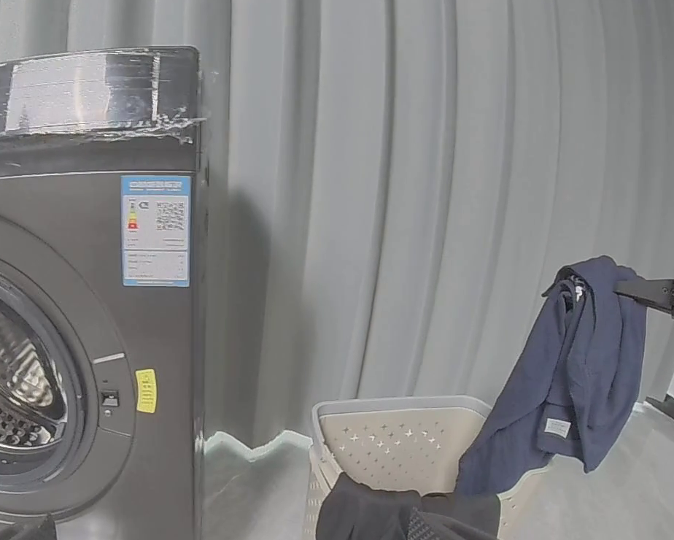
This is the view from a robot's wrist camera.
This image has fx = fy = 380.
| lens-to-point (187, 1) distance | 729 mm |
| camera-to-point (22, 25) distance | 610 mm |
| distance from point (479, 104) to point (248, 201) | 703 mm |
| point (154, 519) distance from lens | 394 mm |
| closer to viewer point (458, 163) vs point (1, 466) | point (1, 466) |
